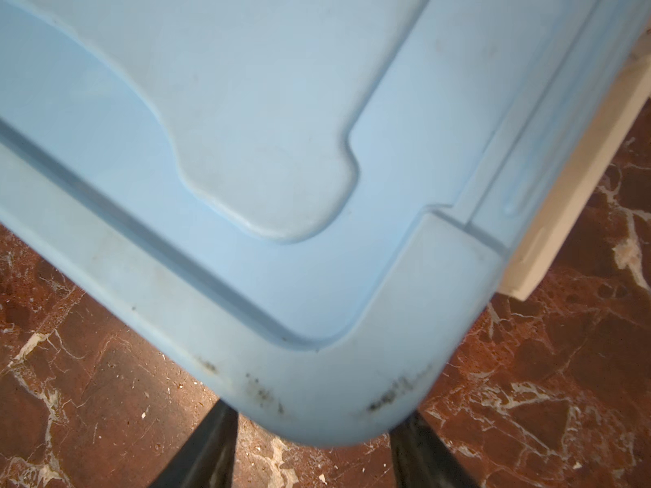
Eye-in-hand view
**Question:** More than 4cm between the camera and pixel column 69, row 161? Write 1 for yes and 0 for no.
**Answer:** 1

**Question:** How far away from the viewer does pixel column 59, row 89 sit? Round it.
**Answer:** 8cm

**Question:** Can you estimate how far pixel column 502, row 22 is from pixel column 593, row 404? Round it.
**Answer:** 29cm

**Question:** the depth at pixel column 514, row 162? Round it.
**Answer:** 7cm

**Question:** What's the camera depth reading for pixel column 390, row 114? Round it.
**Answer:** 8cm

